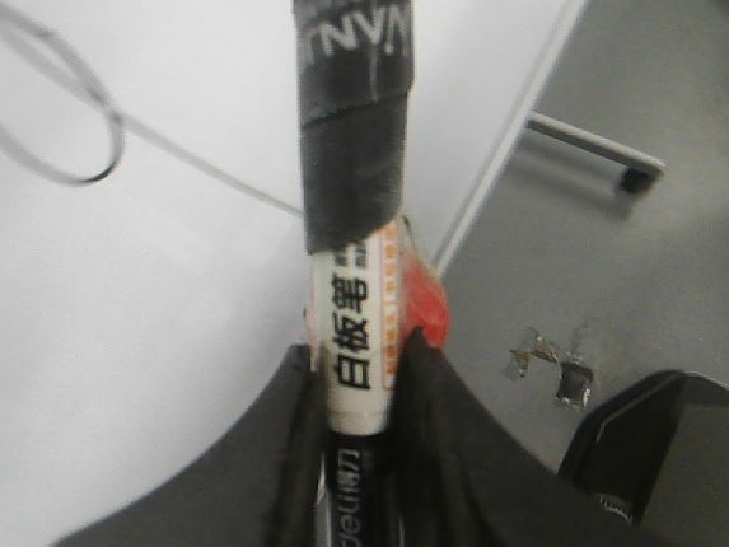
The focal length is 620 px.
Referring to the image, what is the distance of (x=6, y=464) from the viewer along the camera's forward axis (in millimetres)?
278

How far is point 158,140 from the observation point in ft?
0.96

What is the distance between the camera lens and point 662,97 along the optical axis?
131.0 centimetres

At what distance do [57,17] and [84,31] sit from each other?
0.037ft

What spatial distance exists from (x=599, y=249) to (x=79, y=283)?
3.616 ft

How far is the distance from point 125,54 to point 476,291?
3.240ft

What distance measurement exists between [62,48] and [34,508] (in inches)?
8.02

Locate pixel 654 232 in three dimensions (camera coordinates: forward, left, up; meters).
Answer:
(1.219, -0.566, 0.081)

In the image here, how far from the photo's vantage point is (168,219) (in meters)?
0.30

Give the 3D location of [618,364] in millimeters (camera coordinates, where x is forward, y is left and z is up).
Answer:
(1136, -459, -163)

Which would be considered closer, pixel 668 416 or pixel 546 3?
pixel 546 3

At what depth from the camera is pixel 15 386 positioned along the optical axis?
0.27 metres

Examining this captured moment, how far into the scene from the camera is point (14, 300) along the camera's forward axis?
26.7 cm

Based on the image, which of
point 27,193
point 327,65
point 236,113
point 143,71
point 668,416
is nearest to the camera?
point 327,65

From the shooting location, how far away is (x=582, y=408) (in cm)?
110.5

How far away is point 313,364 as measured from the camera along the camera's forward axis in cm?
11.5

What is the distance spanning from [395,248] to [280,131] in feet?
0.80

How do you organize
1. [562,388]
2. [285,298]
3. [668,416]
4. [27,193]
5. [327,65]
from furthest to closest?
[562,388], [668,416], [285,298], [27,193], [327,65]

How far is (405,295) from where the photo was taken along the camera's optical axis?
117 millimetres

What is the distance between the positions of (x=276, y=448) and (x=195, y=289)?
0.25m

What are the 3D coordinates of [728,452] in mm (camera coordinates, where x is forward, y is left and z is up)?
(728, -417, -205)

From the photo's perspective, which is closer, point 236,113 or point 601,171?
point 236,113
